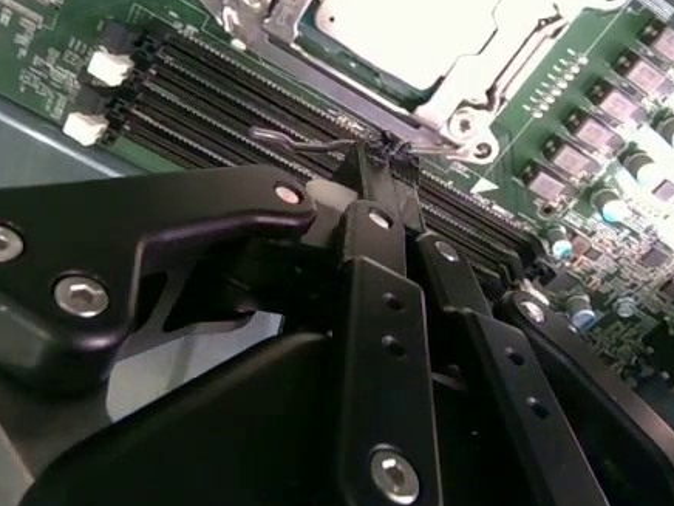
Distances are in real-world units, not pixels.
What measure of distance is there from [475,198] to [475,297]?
0.090 m

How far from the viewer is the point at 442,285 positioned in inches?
4.45

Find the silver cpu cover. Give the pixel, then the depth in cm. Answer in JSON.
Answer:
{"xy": [551, 0], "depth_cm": 16.0}

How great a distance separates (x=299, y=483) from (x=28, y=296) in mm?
36

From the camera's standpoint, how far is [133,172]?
0.631 ft

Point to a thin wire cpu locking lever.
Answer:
(275, 135)

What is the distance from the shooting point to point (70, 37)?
17.2cm

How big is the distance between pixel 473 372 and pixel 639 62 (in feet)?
0.386

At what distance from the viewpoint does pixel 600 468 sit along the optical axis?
10.0 cm

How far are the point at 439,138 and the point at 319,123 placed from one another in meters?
0.037

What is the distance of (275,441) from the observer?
72 mm

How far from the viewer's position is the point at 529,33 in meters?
0.162

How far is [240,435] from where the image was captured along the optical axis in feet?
0.231

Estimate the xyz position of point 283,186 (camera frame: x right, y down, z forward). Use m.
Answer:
(-0.010, -0.013, 0.114)

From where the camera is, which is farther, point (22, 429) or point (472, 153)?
point (472, 153)

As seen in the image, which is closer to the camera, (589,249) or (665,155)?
(665,155)

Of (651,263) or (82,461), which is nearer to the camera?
(82,461)

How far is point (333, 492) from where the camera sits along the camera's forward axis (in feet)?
0.205

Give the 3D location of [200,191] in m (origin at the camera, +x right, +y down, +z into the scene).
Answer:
(-0.022, -0.010, 0.100)
